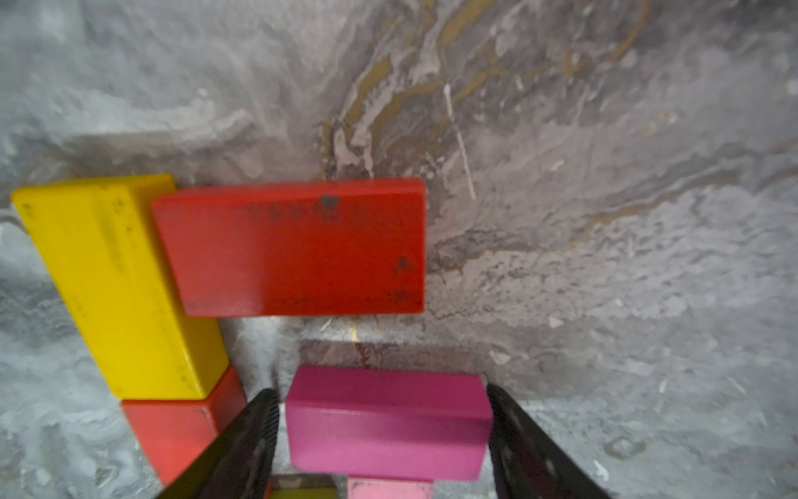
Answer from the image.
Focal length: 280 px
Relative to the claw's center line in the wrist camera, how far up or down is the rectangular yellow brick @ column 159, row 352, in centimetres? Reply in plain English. In the gripper's frame, the rectangular yellow brick @ column 159, row 352 sits relative to its pointing line, up or down, at 2.9cm up.
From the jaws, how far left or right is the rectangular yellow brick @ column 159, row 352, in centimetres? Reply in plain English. To be in line with the rectangular yellow brick @ column 159, row 352, the fingertips should slide 6.2cm left.
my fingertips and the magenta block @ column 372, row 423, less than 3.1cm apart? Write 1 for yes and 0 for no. 1
